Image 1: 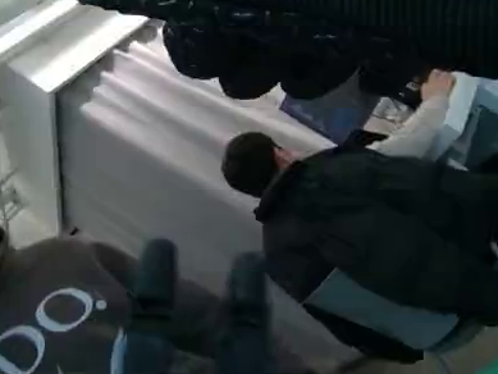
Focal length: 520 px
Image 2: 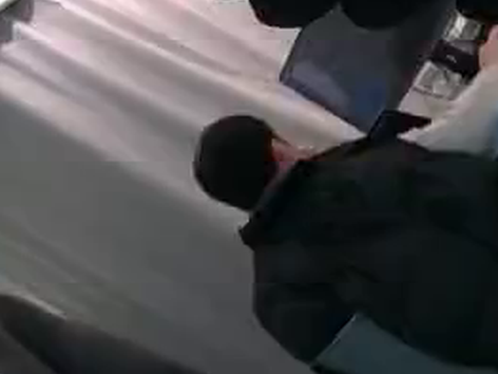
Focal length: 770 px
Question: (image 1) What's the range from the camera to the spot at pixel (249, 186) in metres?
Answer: 1.57 m.

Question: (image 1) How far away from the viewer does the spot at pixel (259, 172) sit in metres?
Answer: 1.54 m.

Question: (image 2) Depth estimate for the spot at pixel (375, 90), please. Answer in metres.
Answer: 1.99 m.

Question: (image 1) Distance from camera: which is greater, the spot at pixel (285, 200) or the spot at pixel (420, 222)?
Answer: The spot at pixel (285, 200).

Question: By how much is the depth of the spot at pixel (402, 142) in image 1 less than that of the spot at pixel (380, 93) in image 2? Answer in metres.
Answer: 0.72 m.

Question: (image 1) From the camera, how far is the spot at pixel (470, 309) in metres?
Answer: 1.13 m.

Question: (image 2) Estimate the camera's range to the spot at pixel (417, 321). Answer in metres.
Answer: 1.18 m.

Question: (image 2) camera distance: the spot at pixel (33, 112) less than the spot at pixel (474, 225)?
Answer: No.

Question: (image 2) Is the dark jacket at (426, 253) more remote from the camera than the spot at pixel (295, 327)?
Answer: No.

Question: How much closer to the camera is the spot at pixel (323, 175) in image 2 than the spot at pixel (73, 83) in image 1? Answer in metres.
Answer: 1.67 m.

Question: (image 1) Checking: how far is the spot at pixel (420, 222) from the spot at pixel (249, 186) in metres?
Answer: 0.57 m.

